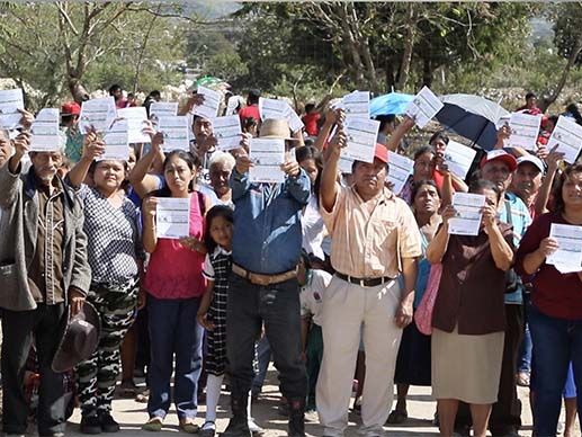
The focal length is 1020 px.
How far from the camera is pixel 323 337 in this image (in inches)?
265

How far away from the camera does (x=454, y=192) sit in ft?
23.3

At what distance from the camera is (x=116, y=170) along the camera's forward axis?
6.80 meters

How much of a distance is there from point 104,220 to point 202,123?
1900 mm

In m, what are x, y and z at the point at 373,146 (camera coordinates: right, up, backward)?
(0.52, 0.45, -6.40)

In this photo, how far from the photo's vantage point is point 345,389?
6684 mm

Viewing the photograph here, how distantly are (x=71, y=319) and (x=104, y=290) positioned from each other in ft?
1.22

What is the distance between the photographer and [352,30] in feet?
71.2

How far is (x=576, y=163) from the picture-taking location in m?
6.37

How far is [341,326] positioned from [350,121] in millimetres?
1337

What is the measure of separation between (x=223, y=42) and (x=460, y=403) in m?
65.4

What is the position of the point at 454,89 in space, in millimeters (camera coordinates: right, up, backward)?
(5270, 4161, -32733)

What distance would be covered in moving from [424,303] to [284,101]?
65.9 inches

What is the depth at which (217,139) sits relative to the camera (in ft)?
22.8

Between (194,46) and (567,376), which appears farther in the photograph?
(194,46)

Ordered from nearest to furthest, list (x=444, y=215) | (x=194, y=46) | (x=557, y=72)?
(x=444, y=215) → (x=557, y=72) → (x=194, y=46)

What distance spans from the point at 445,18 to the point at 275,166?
52.5ft

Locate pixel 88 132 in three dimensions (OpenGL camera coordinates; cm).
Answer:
(-130, 55, -651)

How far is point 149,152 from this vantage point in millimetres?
7068

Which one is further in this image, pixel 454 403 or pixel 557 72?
pixel 557 72

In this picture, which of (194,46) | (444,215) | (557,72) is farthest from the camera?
(194,46)

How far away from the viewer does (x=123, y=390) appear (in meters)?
7.82
